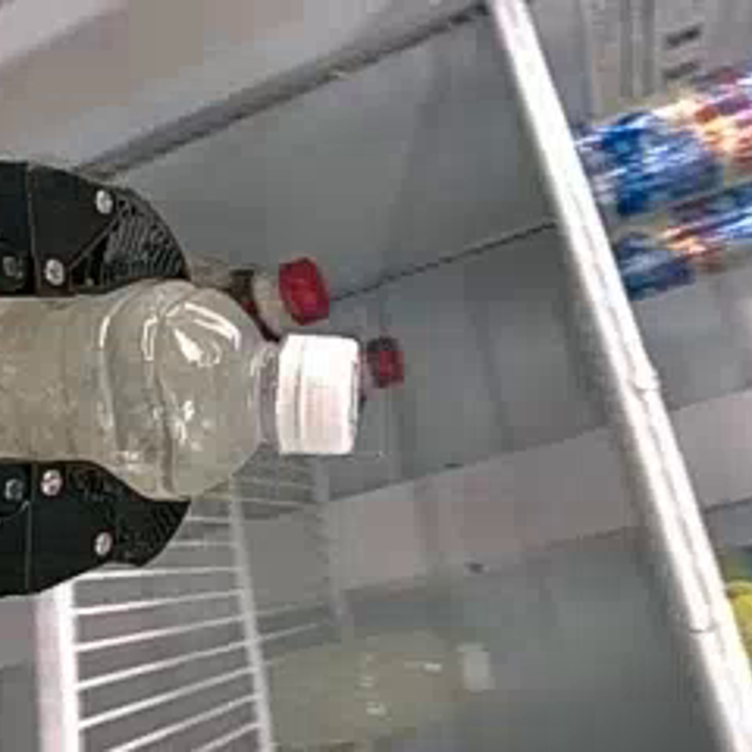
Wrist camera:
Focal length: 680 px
the white cap at (321,358) len (inches): 1.1
the white cap at (321,358) width (inches): 0.7
viewer distance to the white cap at (321,358) (inches): 6.2
